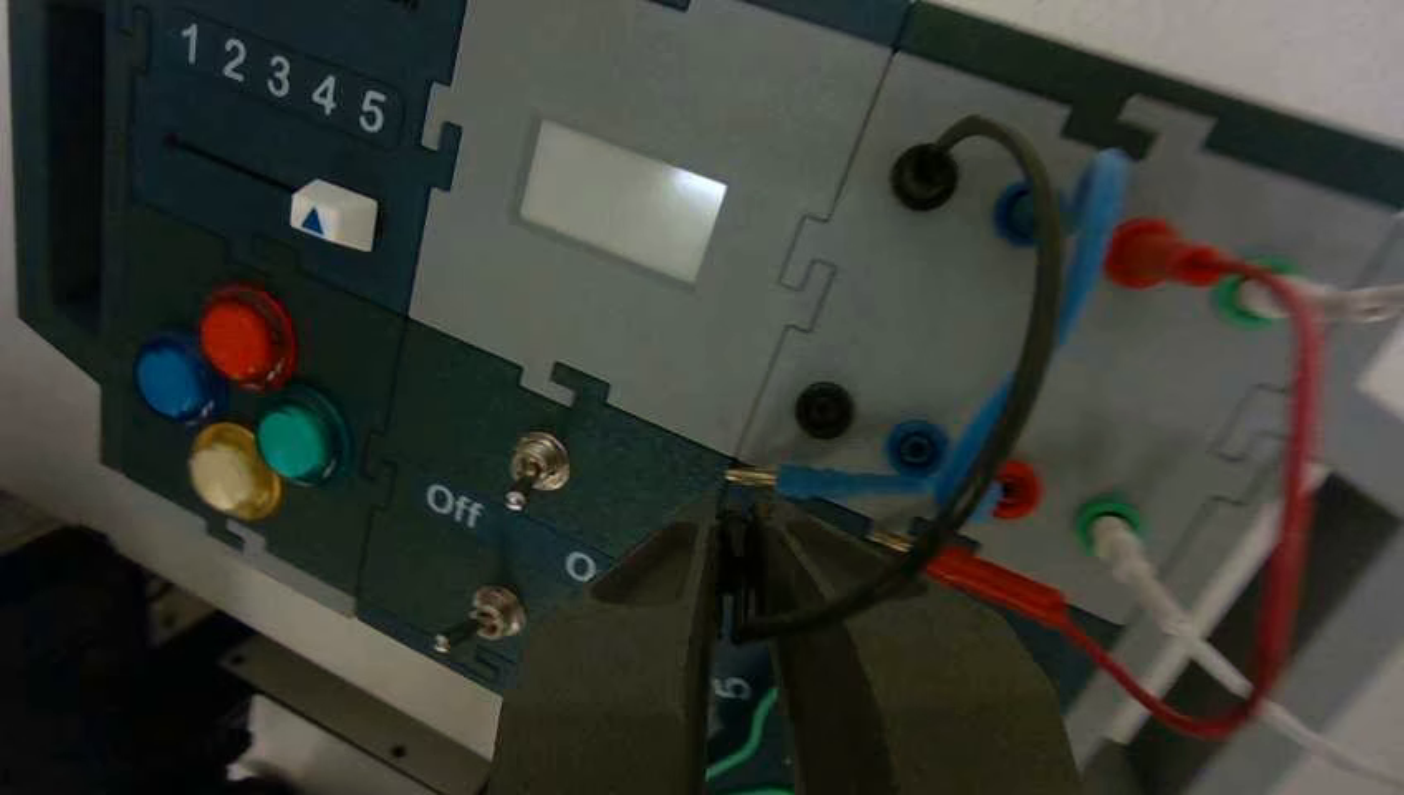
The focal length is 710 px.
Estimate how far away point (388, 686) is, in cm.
32.7
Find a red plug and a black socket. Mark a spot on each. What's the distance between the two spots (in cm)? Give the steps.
Red plug: at (1153, 257), depth ≈ 13.5 cm
Black socket: at (827, 401), depth ≈ 16.9 cm
Offset across the image ≈ 6.4 cm
Depth offset = 16.9 - 13.5 = 3.4 cm
Distance = sqrt(offset across the image^2 + depth offset^2) = sqrt(6.4^2 + 3.4^2) = 7.2 cm
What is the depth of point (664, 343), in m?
0.178
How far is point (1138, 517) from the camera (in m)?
0.156
